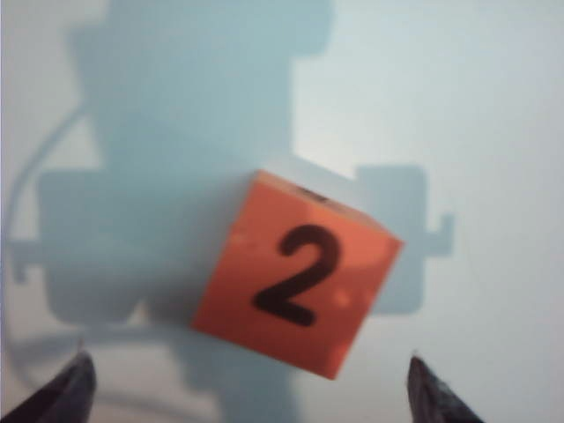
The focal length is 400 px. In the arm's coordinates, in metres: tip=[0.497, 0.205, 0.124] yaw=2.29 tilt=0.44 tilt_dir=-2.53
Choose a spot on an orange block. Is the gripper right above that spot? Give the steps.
Orange block: at (304, 264)
Where the gripper would land: (255, 318)
Error right in the picture ≈ 0.015 m
Error up in the picture ≈ 0.017 m
Picture right, in the arm's axes = (cos(yaw), sin(yaw)) = (cos(2.29), sin(2.29)) = (-0.659, 0.752)
Picture up, in the arm's axes = (-sin(yaw), cos(yaw)) = (-0.752, -0.659)
Move = error right × picture right + error up × picture up = 0.015 × (-0.659, 0.752) + 0.017 × (-0.752, -0.659) = (-0.023, 0.000) m
New position = tip + move = (0.497, 0.205) + (-0.023, 0.000) = (0.474, 0.205) m
Length of the move = √((-0.023)² + 0.000²) = 0.023 m
Lined up (within 0.02 m)? 0.023 ≥ 0.02, so no
